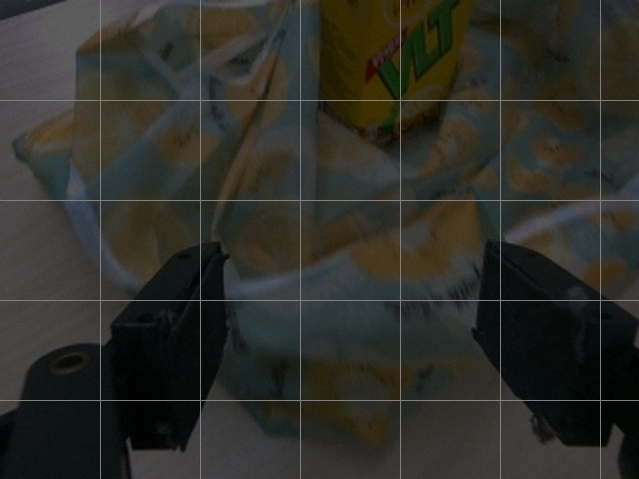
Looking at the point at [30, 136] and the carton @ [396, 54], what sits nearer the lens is the point at [30, 136].
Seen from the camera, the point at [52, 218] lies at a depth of 238 mm.
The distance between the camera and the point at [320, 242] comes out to 214 mm.
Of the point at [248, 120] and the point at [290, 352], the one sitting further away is the point at [248, 120].
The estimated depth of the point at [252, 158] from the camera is 193 mm.
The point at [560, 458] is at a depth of 173 mm.
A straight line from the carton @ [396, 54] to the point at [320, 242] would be 98 mm long.
